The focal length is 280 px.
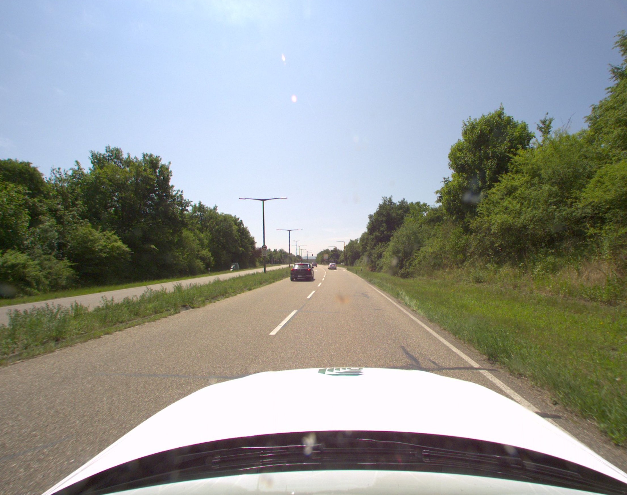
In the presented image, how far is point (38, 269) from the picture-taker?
18884 mm

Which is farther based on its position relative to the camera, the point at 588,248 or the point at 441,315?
the point at 588,248

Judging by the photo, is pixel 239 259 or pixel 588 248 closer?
pixel 588 248

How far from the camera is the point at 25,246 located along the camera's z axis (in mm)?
19692

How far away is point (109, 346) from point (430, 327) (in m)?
6.61

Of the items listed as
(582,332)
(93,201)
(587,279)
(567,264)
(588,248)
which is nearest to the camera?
(582,332)

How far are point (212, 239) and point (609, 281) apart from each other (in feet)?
190

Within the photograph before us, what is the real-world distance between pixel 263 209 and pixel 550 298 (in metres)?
28.6

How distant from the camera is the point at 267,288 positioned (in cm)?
1695

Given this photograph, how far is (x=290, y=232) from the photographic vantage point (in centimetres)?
6453

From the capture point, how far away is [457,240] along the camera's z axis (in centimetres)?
2070

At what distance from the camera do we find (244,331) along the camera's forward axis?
6.43 meters

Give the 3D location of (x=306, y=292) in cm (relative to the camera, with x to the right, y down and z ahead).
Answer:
(-33, 235, 1442)

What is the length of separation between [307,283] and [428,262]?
423 inches

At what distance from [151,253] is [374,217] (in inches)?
1338

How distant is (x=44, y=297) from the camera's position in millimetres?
15338

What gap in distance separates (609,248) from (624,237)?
1.77 ft

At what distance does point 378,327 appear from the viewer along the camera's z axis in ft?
20.9

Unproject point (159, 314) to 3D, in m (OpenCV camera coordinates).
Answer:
(-4.39, 1.92, 8.24)

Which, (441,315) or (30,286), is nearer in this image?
(441,315)

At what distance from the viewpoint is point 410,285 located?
1837 cm

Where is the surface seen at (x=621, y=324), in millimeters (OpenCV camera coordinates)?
(7637, 1875, 6111)

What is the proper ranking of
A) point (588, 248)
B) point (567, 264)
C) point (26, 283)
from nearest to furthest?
point (567, 264) < point (588, 248) < point (26, 283)
